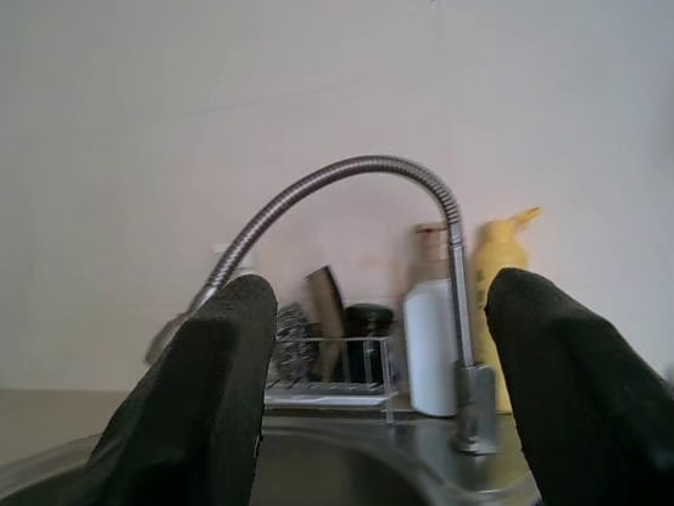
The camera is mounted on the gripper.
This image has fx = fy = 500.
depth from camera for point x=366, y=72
21.8 inches.

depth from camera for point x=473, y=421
16.0 inches.

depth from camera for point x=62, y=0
32.0 inches.

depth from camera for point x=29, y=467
17.6 inches.

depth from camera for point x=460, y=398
16.4 inches.

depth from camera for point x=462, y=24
20.6 inches.

